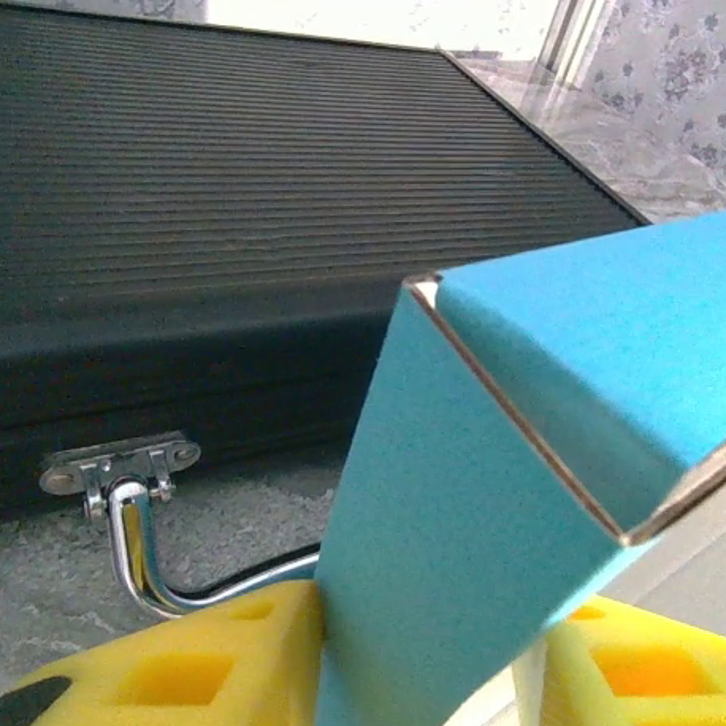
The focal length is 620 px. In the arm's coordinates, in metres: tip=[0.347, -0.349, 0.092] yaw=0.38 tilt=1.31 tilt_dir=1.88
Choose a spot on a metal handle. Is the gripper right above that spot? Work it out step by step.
Metal handle: at (132, 531)
Going straight down, the gripper lands at: (411, 615)
Offset right in the image ≈ -0.054 m
Offset up in the image ≈ 0.037 m
Image right, in the arm's axes = (cos(yaw), sin(yaw)) = (cos(0.38), sin(0.38)) = (0.929, 0.371)
Image up, in the arm's axes = (-sin(yaw), cos(yaw)) = (-0.371, 0.929)
Move = offset right × image right + offset up × image up = -0.054 × (0.929, 0.371) + 0.037 × (-0.371, 0.929) = (-0.064, 0.014) m
Target = tip + move = (0.347, -0.349) + (-0.064, 0.014) = (0.283, -0.335) m
Length of the move = √((-0.064)² + 0.014²) = 0.066 m
Lined up (within 0.02 m)? 0.066 ≥ 0.02, so no
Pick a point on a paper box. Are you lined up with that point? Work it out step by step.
Paper box: at (569, 392)
Going straight down, the gripper lands at: (411, 615)
Offset right in the image ≈ -0.002 m
Offset up in the image ≈ -0.010 m, after correcting for the viewing angle (in raw pixels, the point is above the landing spot)
Image right, in the arm's axes = (cos(yaw), sin(yaw)) = (cos(0.38), sin(0.38)) = (0.929, 0.371)
Image up, in the arm's axes = (-sin(yaw), cos(yaw)) = (-0.371, 0.929)
Move = offset right × image right + offset up × image up = -0.002 × (0.929, 0.371) + (-0.010) × (-0.371, 0.929) = (0.002, -0.010) m
Target = tip + move = (0.347, -0.349) + (0.002, -0.010) = (0.349, -0.359) m
Length of the move = √(0.002² + (-0.010)²) = 0.010 m
Lined up (within 0.02 m)? 0.010 < 0.02, so yes
